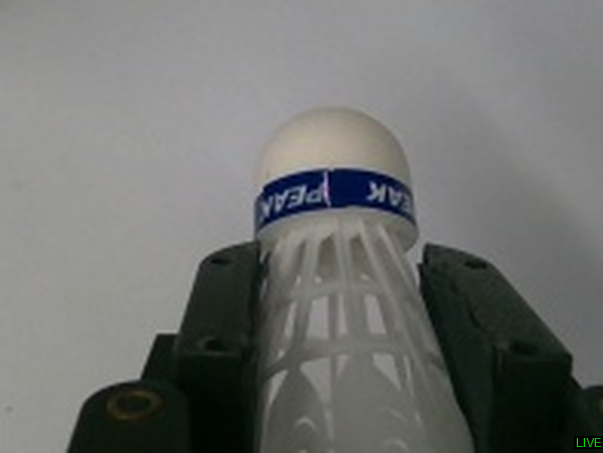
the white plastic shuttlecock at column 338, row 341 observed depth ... 8 centimetres
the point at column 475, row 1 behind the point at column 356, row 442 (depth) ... 13 centimetres
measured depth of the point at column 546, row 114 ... 19 centimetres
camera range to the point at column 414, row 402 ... 7 centimetres
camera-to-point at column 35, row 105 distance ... 22 centimetres
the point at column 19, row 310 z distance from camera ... 21 centimetres
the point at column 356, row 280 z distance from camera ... 9 centimetres
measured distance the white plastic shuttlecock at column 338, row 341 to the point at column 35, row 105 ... 18 centimetres
